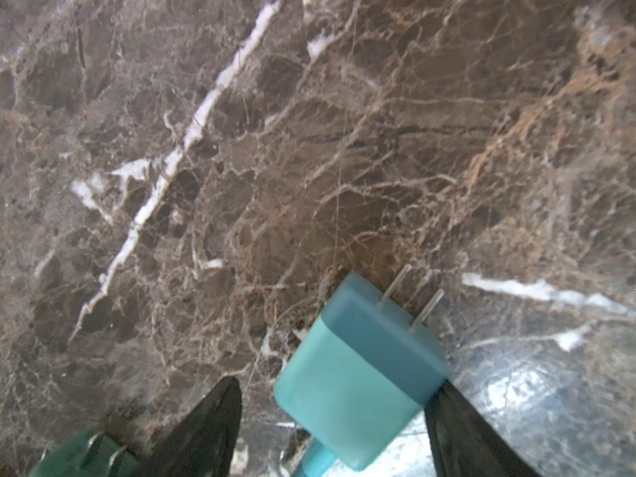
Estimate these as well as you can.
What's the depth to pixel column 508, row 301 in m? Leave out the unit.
0.095
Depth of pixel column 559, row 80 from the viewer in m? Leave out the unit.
0.087
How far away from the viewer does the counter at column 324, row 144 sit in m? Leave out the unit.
0.107
